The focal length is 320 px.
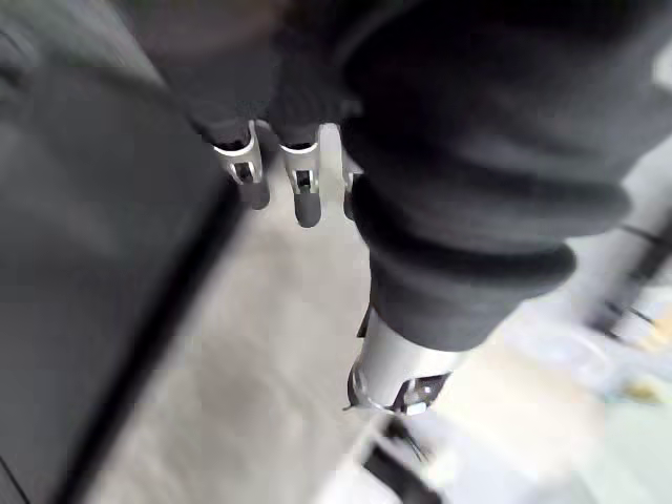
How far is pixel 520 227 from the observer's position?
0.287 feet

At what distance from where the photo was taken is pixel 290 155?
141mm

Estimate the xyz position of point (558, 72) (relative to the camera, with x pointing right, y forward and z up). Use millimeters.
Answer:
(42, 63, 38)

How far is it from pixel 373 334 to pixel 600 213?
0.110 m

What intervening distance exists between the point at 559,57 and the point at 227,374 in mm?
592

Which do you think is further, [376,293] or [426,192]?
[376,293]

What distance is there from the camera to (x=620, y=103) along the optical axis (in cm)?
6.7

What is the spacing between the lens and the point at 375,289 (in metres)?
0.144

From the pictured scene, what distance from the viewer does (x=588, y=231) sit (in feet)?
0.305

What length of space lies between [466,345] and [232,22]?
0.465 feet

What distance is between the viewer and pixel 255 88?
6.7 cm

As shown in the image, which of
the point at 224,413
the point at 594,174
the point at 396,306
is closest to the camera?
the point at 594,174

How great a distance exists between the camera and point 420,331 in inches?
5.37

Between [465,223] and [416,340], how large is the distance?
7.1 centimetres

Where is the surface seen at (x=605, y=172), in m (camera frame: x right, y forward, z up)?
(0.068, 0.083, 0.024)

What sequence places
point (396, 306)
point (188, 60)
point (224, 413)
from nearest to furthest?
point (188, 60) → point (396, 306) → point (224, 413)

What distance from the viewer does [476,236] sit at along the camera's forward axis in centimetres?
9.4

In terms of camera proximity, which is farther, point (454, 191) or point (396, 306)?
point (396, 306)

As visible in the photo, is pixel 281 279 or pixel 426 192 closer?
pixel 426 192

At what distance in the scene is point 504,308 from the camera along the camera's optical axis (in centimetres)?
12.2

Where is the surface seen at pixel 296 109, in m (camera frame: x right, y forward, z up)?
(-0.011, 0.073, 0.036)

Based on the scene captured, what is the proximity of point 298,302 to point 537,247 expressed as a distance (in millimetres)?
479
